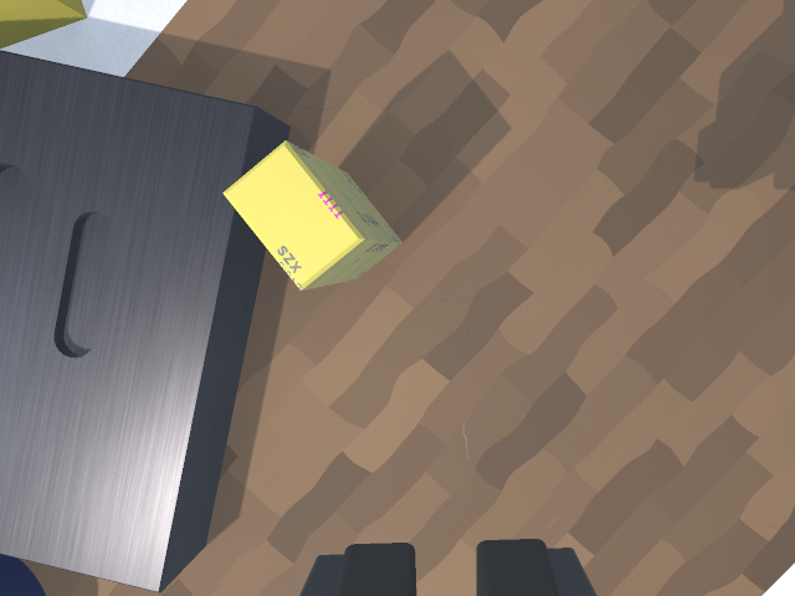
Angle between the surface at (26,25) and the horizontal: 90 deg
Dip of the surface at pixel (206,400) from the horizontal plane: 90 deg
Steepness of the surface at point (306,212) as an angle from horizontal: 0 deg
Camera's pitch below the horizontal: 82 deg
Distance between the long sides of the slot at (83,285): 0.01 m
